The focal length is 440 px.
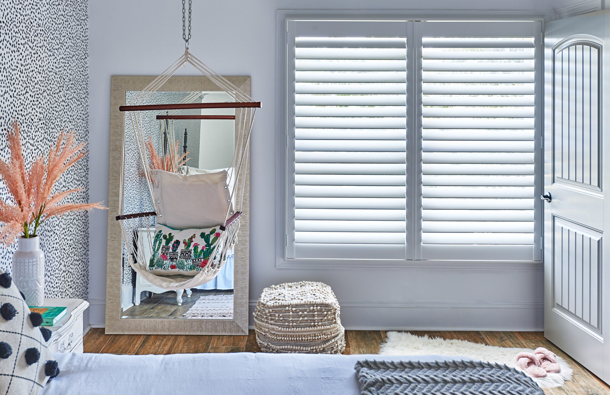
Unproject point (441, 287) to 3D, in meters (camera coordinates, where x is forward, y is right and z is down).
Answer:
(2.98, 0.93, 0.62)

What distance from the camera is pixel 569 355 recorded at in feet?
8.52

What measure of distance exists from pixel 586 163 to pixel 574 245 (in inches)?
19.1

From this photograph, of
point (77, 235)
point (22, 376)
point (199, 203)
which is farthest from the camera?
point (77, 235)

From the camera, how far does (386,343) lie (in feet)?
9.07

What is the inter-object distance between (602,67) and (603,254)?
1.00 m

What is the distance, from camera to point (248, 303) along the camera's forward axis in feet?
9.58

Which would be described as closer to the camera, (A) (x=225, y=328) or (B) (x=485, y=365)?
(B) (x=485, y=365)

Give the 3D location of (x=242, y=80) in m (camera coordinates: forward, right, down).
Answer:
(2.88, -0.41, -0.78)

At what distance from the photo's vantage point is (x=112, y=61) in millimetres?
2920

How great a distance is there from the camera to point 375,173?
2900mm

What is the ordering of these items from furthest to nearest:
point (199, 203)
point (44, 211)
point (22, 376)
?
point (199, 203)
point (44, 211)
point (22, 376)

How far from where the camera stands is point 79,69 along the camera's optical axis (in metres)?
2.82

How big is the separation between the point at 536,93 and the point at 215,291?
2.49 metres

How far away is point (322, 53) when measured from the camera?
2.87 meters

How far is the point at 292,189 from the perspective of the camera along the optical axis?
292cm

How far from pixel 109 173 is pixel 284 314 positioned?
4.94 ft

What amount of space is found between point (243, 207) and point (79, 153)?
114 cm

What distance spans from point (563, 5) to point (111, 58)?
2.98m

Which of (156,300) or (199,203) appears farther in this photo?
(156,300)

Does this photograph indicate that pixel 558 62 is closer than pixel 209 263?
No

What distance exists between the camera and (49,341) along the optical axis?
5.52 feet

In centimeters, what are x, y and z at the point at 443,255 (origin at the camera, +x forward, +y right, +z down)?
(294, 93, 39)
